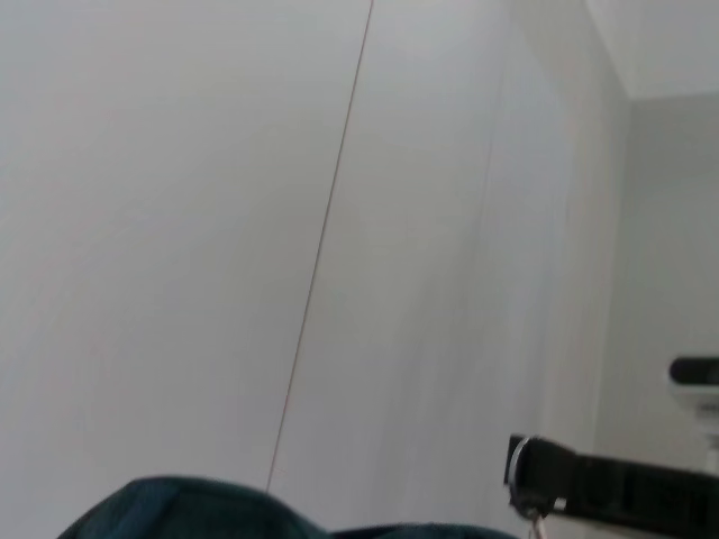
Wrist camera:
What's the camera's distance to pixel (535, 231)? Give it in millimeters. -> around 1193 millimeters
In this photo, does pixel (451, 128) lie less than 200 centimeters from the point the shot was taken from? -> yep
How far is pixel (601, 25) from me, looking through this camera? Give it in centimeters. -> around 149.0 centimeters
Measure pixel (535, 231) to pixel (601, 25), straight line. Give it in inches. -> around 23.3 inches
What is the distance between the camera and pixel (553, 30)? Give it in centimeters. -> around 124.4 centimeters
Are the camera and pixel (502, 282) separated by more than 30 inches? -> yep
